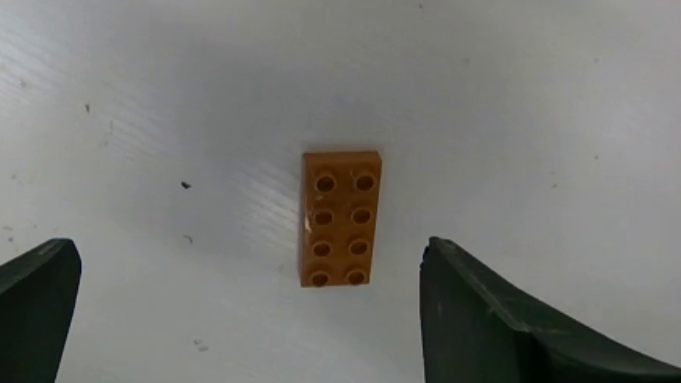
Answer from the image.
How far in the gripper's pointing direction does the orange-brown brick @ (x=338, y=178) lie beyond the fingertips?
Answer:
0.080 metres
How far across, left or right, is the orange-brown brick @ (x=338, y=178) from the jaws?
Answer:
right by 0.041 metres
